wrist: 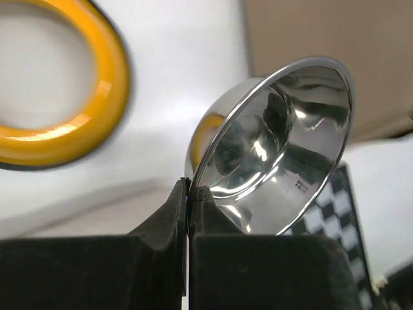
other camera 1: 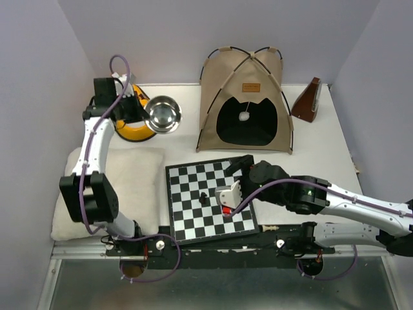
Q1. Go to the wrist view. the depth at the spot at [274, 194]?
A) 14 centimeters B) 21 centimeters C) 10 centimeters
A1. B)

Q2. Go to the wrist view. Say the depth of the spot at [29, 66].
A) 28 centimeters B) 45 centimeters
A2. A)

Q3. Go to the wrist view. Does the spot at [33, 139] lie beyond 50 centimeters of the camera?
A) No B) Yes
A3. A)

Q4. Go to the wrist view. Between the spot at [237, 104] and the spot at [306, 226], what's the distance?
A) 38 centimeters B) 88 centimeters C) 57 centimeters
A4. A)

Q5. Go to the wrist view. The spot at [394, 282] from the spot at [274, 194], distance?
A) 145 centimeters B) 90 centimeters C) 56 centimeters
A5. C)

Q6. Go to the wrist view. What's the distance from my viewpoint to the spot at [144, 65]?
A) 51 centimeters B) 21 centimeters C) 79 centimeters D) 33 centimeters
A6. D)

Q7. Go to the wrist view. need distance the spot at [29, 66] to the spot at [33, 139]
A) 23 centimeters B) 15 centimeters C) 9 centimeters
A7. C)

